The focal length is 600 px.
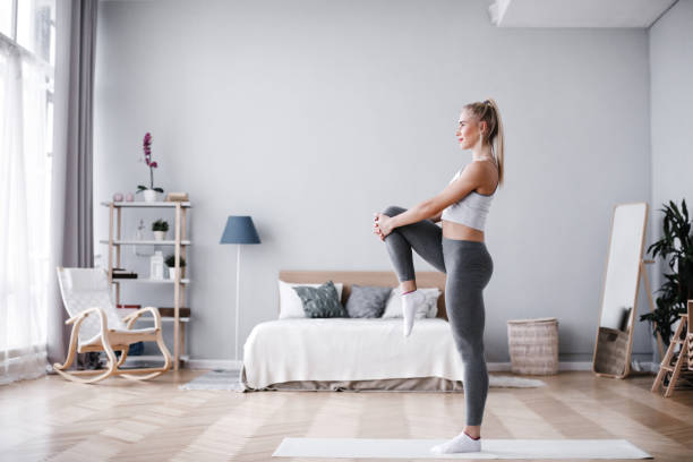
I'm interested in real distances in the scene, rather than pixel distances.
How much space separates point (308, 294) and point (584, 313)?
2.67m

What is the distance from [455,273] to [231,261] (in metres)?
3.58

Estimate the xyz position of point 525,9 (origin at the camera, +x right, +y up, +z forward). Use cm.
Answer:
(166, 204, 550)

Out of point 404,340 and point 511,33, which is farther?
point 511,33

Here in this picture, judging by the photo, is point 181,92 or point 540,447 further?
point 181,92

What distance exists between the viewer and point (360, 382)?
4.52 metres

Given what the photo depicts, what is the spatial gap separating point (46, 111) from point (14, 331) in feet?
6.76

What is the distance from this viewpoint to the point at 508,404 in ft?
12.9

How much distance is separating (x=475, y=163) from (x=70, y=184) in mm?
4061

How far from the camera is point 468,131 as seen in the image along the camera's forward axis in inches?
107

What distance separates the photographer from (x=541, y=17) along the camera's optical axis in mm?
5660

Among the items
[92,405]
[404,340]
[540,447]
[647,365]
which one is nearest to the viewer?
[540,447]

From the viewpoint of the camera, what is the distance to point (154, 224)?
222 inches

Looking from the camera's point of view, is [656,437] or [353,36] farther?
[353,36]

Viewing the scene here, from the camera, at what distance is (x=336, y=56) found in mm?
5930

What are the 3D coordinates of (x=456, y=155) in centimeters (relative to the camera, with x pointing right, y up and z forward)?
(108, 74, 584)

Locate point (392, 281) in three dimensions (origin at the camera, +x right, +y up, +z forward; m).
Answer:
(0.44, -0.48, 5.67)

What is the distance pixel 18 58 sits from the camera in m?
4.94

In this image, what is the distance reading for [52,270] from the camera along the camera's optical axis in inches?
203

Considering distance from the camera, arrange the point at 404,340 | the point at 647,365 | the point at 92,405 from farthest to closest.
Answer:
the point at 647,365 > the point at 404,340 > the point at 92,405

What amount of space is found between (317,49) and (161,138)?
1.80m

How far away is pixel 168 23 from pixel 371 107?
2.23 m

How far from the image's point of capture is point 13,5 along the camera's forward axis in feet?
16.3
